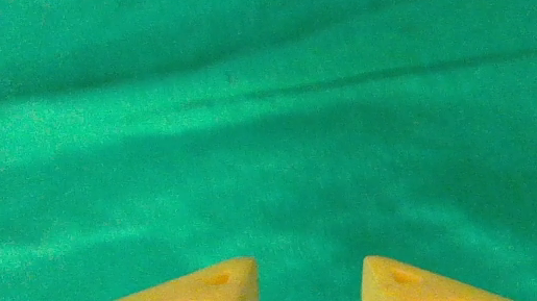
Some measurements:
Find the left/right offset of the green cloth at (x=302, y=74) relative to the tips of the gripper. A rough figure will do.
2 millimeters to the left, approximately.
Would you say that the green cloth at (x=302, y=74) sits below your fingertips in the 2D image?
No.
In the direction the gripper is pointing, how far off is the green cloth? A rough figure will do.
40 millimeters or so.
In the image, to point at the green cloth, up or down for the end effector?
Camera frame says up.
